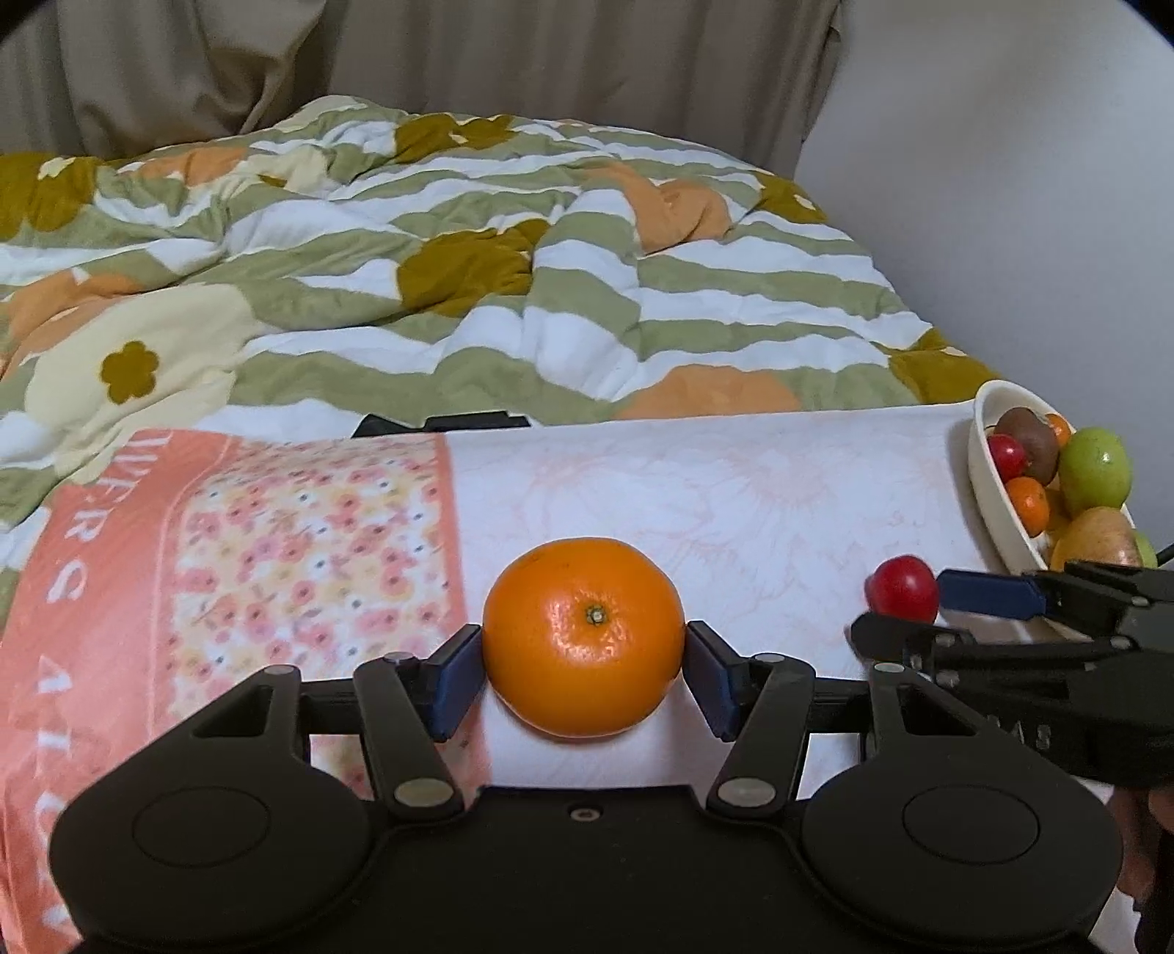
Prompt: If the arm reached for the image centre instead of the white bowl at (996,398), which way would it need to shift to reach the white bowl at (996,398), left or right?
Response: Right

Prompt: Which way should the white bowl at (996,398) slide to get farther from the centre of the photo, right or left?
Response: Right

